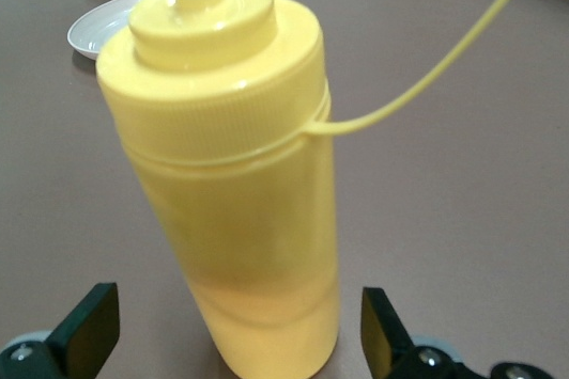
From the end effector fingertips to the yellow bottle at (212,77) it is 10.4cm.
